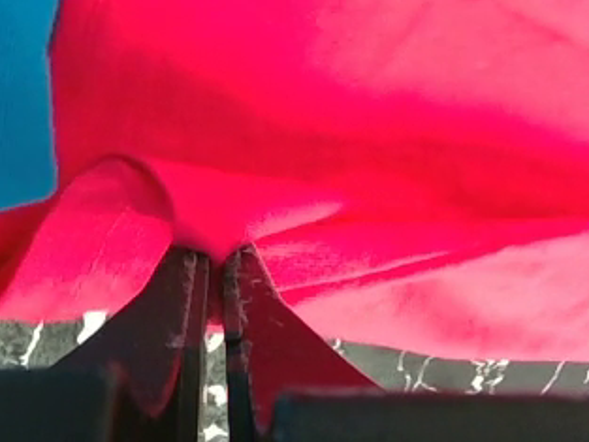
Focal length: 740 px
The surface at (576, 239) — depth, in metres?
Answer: 0.272
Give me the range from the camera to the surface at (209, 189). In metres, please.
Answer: 0.164
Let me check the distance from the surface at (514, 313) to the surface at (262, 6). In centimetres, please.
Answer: 17.2
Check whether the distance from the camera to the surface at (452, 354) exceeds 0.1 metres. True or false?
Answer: true
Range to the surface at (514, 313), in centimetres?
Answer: 28.6
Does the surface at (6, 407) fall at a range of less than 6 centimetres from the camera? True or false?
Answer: true
